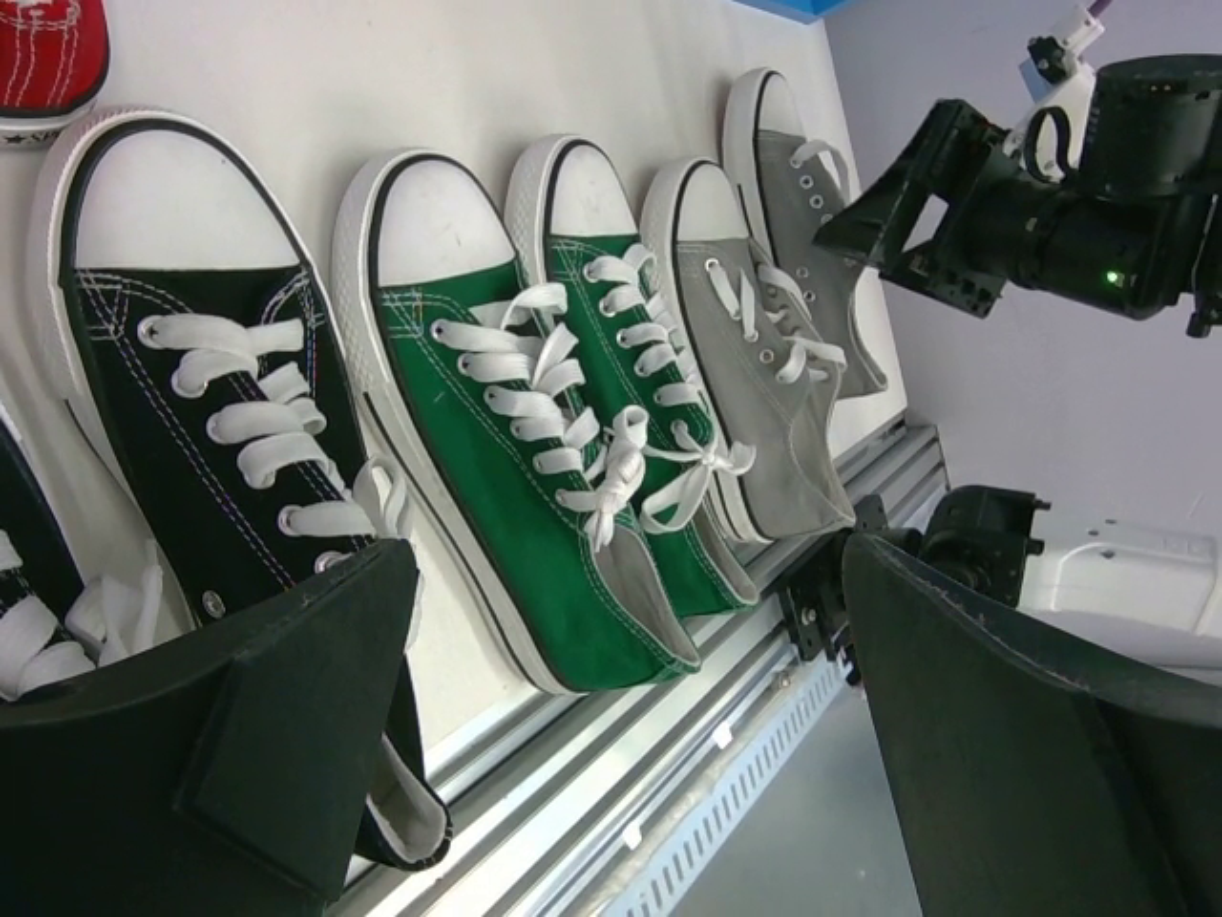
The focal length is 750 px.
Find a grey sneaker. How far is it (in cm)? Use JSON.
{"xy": [791, 191], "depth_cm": 51.9}
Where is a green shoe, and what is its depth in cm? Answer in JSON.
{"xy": [569, 214], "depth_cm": 36.2}
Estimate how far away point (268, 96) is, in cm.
29.1
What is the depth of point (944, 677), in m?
0.100
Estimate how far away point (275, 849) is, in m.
0.093
